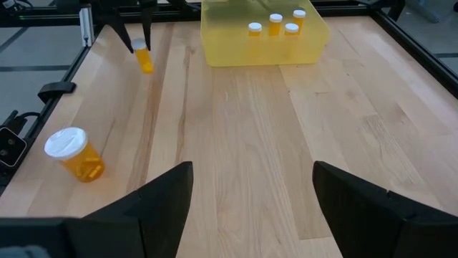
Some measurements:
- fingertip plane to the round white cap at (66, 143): 15.0 cm
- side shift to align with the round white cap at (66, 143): 20.4 cm left
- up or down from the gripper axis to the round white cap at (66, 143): down
